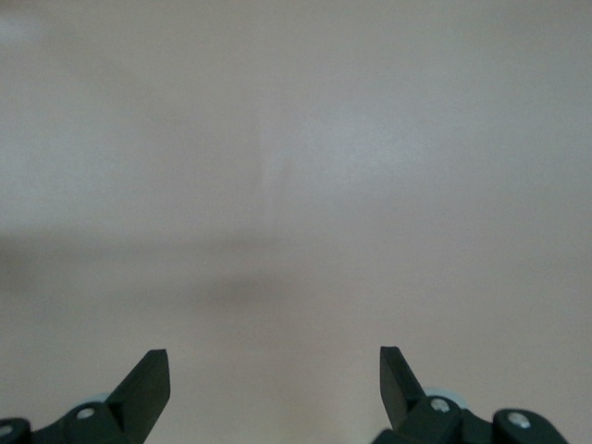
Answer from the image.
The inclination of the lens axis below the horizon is 84°.
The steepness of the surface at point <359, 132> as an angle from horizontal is 0°.
